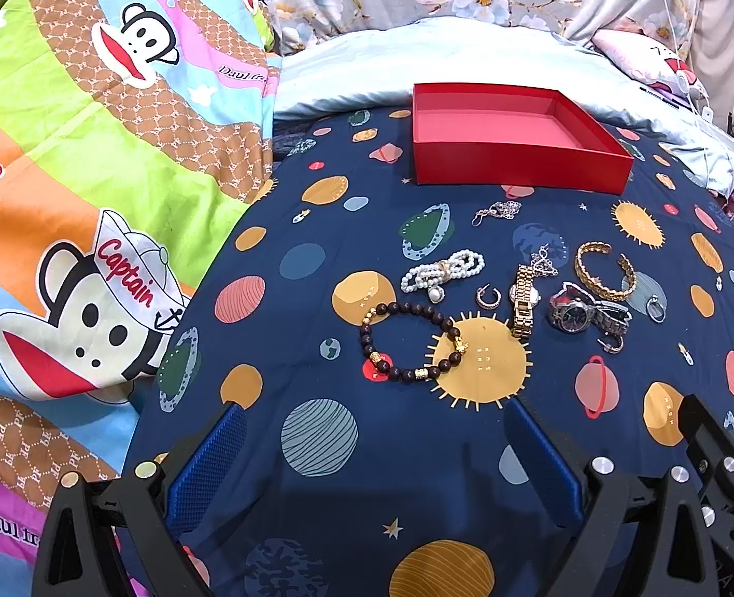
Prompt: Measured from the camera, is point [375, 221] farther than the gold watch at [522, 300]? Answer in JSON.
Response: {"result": true}

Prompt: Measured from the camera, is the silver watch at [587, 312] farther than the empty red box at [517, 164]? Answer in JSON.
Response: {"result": false}

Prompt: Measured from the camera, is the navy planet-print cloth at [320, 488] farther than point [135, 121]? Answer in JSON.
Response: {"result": false}

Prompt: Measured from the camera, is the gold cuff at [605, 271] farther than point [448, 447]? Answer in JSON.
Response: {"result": true}

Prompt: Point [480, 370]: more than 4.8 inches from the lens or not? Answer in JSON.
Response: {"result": true}

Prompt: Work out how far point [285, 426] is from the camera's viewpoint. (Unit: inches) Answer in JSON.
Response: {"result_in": 7.1}

